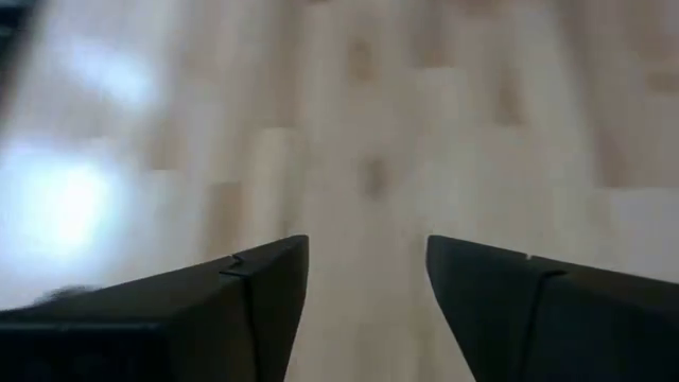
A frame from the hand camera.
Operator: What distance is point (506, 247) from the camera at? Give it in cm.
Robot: 24.8 cm
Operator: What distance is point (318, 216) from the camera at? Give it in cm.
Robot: 29.4 cm
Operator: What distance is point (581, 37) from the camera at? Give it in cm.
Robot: 28.4 cm
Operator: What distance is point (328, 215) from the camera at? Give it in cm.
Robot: 29.2 cm
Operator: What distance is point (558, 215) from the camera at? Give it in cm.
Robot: 24.6 cm
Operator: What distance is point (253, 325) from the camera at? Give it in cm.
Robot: 6.1 cm
